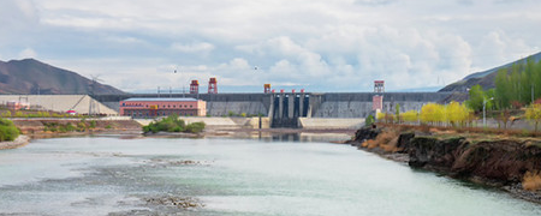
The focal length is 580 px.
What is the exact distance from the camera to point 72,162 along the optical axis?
49.1 m

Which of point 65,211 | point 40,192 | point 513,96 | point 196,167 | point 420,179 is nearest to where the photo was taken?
point 65,211

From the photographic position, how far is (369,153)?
67527mm

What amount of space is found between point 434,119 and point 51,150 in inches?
1879

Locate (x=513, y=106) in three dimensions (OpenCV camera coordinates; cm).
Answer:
(3011, -22, 7333)

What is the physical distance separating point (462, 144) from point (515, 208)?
14.7m

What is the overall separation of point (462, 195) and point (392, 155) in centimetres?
2863

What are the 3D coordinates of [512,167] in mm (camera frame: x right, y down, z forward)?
(13880, 3422, 33938)

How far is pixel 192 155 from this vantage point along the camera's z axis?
2366 inches

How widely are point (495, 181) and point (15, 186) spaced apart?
92.3 feet

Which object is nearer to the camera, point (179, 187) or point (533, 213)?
point (533, 213)

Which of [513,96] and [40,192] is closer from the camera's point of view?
[40,192]

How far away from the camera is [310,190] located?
3384cm

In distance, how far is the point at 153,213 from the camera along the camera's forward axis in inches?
986

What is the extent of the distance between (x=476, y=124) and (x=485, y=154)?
29659mm

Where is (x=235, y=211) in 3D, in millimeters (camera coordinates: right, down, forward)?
(-1610, 4702, 25990)

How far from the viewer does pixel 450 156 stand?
1702 inches

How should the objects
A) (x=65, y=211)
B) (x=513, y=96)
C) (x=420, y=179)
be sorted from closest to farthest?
(x=65, y=211), (x=420, y=179), (x=513, y=96)

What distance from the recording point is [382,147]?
68.8 meters

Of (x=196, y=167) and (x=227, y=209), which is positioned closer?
(x=227, y=209)

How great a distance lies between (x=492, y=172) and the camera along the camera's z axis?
35.7 metres

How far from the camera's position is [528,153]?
33.0 meters

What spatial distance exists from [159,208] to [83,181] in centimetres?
1158
